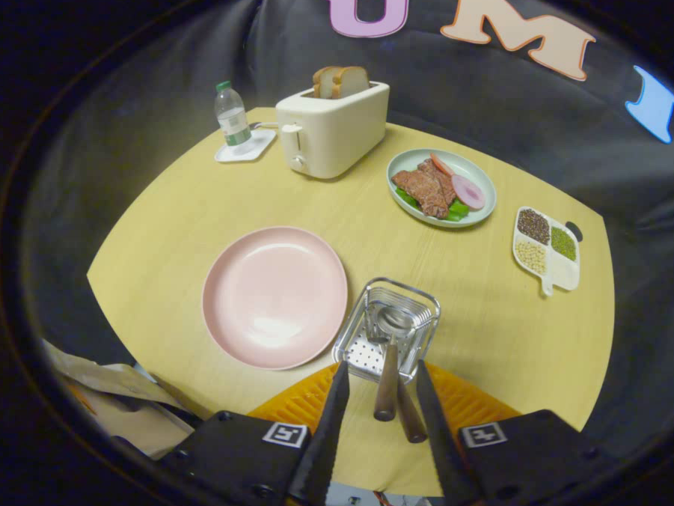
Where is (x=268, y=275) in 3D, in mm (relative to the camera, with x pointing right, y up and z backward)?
(-99, -34, -340)

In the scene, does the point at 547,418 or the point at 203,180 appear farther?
the point at 203,180

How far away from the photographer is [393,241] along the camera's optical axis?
355mm

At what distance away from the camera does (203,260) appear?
374 mm

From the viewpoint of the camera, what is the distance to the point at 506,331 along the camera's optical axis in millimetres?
263

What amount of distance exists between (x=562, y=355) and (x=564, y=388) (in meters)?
0.067

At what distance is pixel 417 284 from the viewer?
0.317 meters

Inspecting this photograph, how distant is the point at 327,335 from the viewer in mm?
273

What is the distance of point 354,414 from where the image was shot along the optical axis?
9.52 inches

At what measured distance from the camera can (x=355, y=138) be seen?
0.381 meters

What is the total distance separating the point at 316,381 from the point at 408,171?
1.296 ft

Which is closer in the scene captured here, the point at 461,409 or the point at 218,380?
the point at 461,409

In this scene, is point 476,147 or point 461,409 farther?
point 476,147

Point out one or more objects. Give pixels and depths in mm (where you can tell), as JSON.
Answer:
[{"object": "spoon", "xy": [386, 383]}, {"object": "orange ribbed mat", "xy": [464, 400], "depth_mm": 79}, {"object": "wire cutlery holder", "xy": [425, 303]}, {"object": "water bottle", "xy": [231, 116]}, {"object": "pink plate", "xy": [274, 296], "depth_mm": 325}]

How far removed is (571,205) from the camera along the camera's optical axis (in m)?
0.364

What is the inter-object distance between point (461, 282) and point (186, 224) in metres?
0.508

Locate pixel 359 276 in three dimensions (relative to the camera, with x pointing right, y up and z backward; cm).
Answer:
(3.0, -3.7, -33.3)

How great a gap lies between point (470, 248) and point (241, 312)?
356 mm
